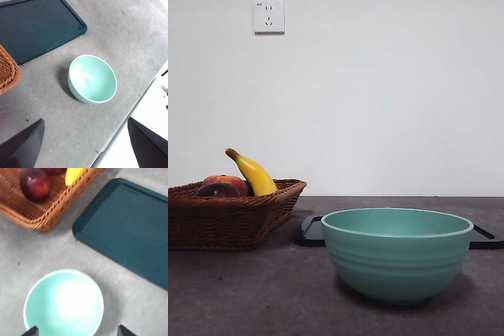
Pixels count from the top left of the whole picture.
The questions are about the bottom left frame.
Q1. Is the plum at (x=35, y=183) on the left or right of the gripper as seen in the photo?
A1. Should be left.

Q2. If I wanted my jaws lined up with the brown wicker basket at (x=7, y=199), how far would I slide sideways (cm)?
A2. Roughly 15.4 cm left for the brown wicker basket at (x=7, y=199).

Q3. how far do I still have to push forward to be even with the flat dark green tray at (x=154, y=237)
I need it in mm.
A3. Something like 281 mm.

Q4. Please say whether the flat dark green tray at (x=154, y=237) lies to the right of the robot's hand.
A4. Yes

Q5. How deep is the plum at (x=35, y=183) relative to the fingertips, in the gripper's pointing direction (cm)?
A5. 35.5 cm ahead.

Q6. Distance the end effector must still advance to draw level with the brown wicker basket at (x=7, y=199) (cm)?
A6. 40.8 cm ahead.

